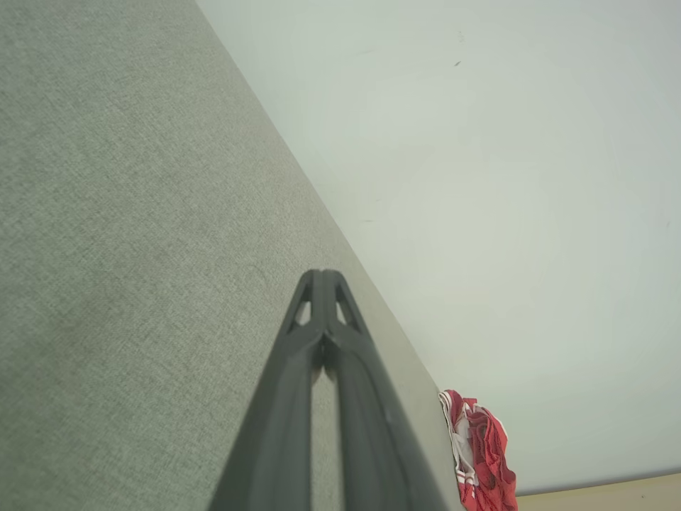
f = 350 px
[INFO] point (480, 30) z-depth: 52.5 cm
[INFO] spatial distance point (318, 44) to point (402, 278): 47.9 cm
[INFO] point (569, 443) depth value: 108.2 cm
